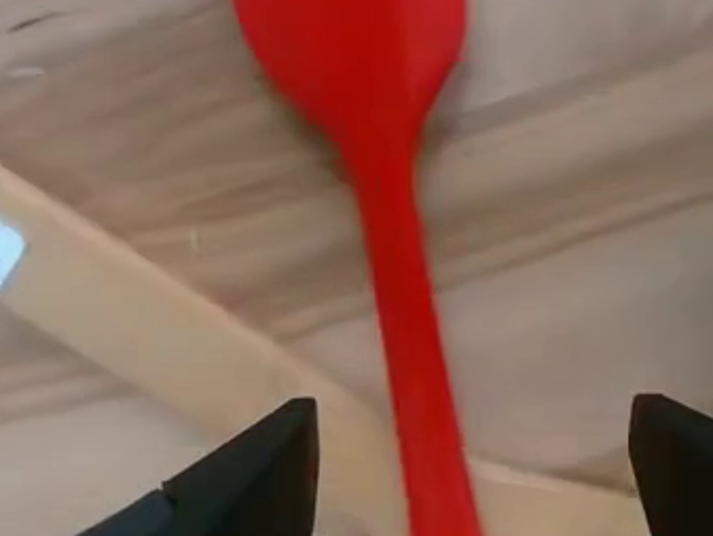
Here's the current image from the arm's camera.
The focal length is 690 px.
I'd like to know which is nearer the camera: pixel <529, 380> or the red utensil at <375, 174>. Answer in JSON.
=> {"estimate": "red utensil at <375, 174>"}
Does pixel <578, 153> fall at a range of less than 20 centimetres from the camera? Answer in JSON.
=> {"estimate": true}
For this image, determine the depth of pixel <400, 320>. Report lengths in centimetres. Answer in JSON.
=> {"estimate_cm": 12.6}
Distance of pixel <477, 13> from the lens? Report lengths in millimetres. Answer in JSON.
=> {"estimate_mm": 119}
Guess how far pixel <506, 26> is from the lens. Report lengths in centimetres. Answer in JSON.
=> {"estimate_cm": 11.9}
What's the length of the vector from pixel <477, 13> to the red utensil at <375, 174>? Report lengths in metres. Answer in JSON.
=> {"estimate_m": 0.033}
